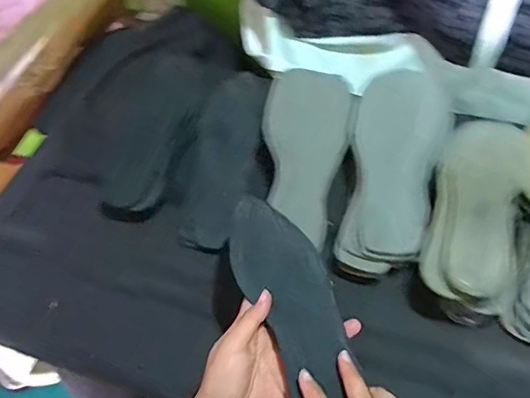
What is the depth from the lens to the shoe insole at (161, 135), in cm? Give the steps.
Opposite edges: (172, 57), (124, 212)
Physical size parallel to the image plane ≈ 21.7 cm
Apparent size = sqrt((172 - 124)^2 + (212 - 57)^2) = 162 px
Focal length ≈ 480 px
Distance = focal length * physical size / apparent size = 480 * 21.7 / 162 = 64.3 cm
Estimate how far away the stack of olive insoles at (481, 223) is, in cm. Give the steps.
Opposite edges: (493, 121), (456, 322)
Physical size parallel to the image plane ≈ 22.7 cm
Apparent size = sqrt((493 - 456)^2 + (322 - 121)^2) = 204 px
Distance = focal length * physical size / apparent size = 480 * 22.7 / 204 = 53.4 cm
